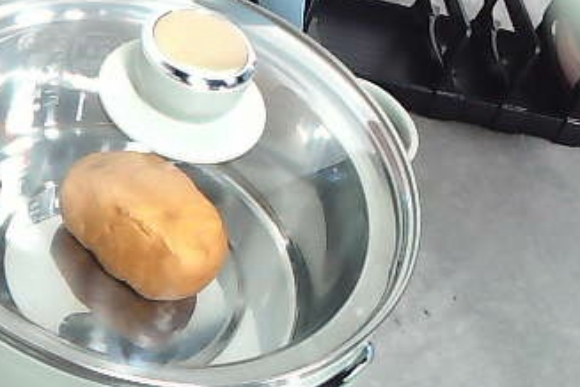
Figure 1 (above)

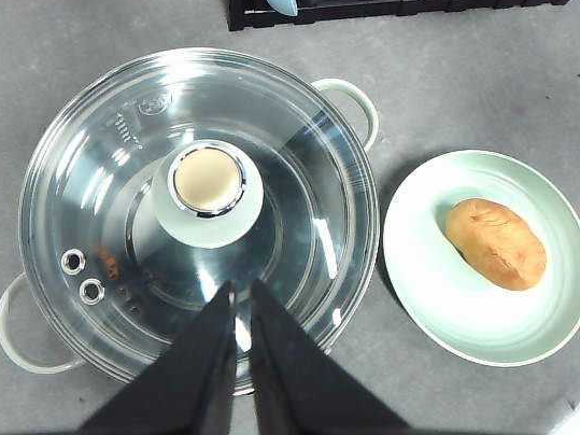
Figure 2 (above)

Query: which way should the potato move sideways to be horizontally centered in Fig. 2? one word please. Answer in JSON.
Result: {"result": "left"}
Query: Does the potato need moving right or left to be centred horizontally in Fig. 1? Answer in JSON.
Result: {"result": "right"}
